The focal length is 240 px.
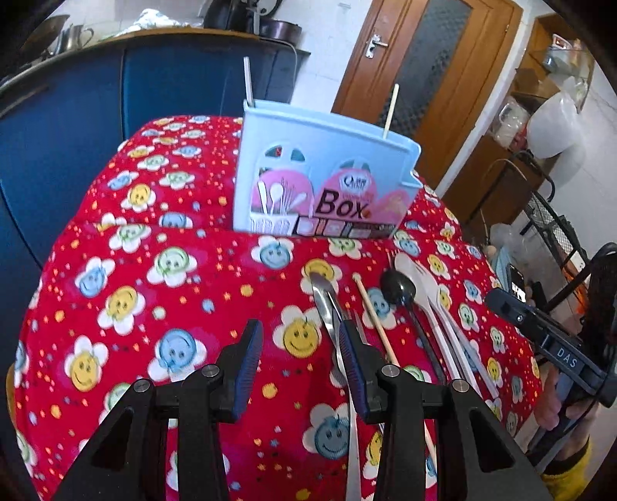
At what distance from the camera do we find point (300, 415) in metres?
0.127

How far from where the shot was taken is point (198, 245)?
188 millimetres

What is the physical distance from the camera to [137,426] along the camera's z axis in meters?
0.045

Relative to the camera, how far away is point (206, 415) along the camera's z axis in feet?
0.181

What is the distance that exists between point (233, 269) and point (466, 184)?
1449mm

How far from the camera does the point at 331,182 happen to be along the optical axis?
191 millimetres

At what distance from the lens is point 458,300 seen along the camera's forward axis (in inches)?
9.01

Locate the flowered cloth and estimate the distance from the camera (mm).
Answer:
(154, 270), 160 mm

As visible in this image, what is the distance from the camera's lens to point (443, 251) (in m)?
0.280

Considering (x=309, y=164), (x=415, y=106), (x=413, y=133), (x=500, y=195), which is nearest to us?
(x=309, y=164)

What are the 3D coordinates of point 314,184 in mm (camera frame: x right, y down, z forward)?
(9, -65, 189)

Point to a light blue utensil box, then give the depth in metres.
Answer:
(328, 181), 0.190 metres

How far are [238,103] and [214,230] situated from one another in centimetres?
99.1

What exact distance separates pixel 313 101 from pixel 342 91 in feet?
0.703

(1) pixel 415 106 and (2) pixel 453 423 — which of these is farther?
(1) pixel 415 106

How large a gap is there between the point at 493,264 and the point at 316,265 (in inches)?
18.25

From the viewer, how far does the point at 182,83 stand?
0.517m

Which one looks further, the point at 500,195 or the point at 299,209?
the point at 500,195

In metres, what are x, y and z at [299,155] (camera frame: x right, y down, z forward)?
(-0.003, -0.083, 0.169)
